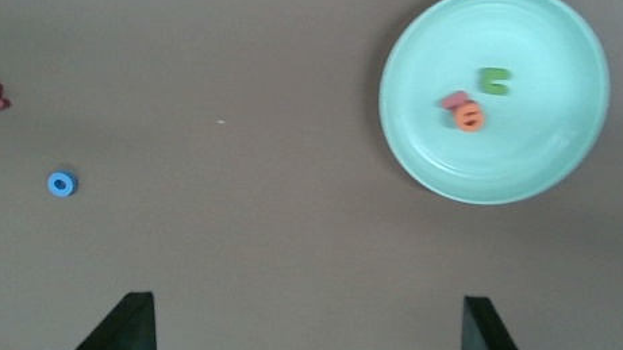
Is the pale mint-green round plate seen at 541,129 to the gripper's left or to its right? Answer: Right.
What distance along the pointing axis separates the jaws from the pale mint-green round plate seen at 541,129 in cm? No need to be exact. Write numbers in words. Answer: Thirty-two centimetres.
